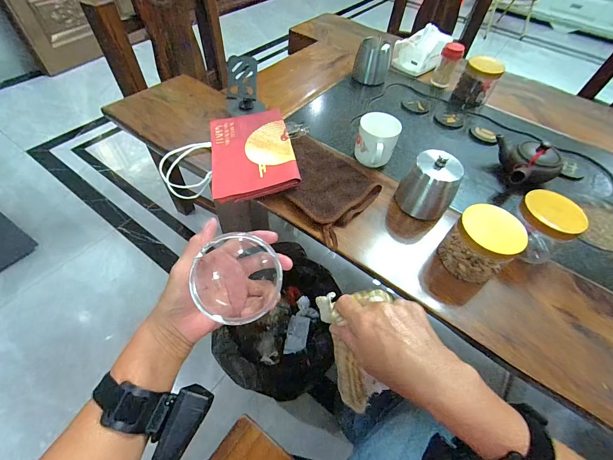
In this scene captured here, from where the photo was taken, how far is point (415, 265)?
0.480 metres

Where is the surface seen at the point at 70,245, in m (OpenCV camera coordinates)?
(-0.937, 0.061, 1.172)

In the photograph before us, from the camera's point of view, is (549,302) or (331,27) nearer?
(549,302)

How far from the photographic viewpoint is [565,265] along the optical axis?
17.99 inches

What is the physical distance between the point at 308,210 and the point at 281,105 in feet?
1.066

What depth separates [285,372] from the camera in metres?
0.665

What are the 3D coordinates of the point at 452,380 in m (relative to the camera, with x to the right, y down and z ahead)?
(0.123, 0.127, 0.250)

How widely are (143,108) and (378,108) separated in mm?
508

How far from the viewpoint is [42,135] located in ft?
5.024

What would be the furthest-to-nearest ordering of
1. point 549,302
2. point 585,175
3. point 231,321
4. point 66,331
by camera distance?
point 66,331
point 585,175
point 549,302
point 231,321

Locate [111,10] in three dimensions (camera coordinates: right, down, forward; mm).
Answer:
(-490, -552, 742)

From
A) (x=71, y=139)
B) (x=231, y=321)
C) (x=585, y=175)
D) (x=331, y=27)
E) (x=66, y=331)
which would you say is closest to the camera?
(x=231, y=321)

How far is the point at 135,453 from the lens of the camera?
0.272 meters

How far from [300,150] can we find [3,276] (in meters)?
1.268

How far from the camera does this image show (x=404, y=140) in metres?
0.631

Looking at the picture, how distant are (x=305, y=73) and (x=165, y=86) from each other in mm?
338

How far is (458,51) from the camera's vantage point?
68.7 cm

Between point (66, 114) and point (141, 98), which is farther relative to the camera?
point (66, 114)

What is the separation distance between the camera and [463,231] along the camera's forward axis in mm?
391

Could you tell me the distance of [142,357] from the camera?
0.293 m

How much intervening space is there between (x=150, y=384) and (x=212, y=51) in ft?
3.724

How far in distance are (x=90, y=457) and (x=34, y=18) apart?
242.2 cm

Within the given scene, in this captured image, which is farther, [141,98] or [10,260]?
[10,260]
